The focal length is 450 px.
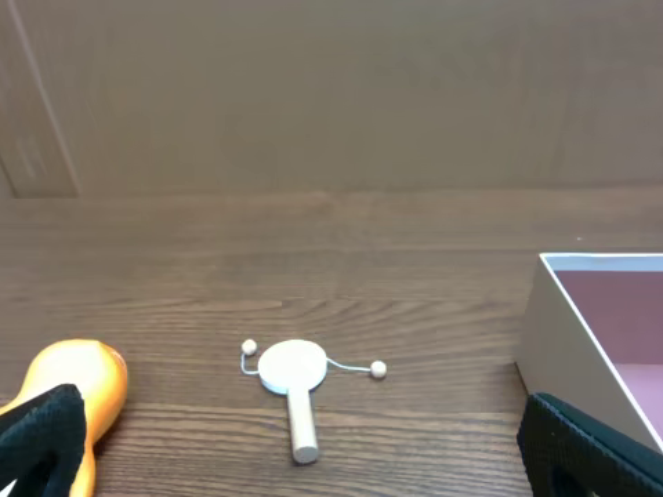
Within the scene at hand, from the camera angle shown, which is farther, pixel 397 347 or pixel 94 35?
pixel 94 35

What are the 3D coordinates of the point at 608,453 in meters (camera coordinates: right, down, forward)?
(0.043, 0.032, 0.071)

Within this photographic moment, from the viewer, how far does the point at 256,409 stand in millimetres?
301

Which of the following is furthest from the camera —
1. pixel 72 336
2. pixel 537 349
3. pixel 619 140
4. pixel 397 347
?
pixel 619 140

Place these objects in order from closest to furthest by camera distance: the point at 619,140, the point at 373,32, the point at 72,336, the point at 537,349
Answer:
the point at 537,349
the point at 72,336
the point at 373,32
the point at 619,140

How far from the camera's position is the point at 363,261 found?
0.45 meters

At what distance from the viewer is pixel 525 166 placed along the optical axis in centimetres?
56.7

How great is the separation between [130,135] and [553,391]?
0.56m

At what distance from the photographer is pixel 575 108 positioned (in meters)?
0.53

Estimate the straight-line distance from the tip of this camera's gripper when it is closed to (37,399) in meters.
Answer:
0.05

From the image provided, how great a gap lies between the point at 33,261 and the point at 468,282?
0.47 metres

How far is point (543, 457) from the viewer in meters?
0.09

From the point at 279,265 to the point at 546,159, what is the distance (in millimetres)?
355

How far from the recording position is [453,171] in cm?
57.8

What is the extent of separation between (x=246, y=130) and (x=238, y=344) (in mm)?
312

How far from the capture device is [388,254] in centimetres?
46.2

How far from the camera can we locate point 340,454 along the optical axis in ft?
0.89

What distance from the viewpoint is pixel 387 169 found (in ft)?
1.91

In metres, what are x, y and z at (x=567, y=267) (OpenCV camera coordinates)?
(0.144, 0.012, 0.283)

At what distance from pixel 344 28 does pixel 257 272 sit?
0.942 feet

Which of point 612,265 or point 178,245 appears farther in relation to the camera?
point 178,245

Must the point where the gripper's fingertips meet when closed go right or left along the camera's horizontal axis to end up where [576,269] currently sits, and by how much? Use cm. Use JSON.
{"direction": "right", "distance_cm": 15.7}

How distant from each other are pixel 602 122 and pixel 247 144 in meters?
0.42

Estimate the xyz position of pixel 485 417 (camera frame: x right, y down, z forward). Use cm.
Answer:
(9.8, 10.8, 29.1)

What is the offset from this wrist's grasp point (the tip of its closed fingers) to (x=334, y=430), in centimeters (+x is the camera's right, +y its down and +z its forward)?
(0.8, 8.2, 19.1)

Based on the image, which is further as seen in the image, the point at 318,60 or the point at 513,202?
the point at 513,202

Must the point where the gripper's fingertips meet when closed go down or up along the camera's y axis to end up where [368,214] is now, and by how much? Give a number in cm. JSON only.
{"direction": "up", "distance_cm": 7.4}
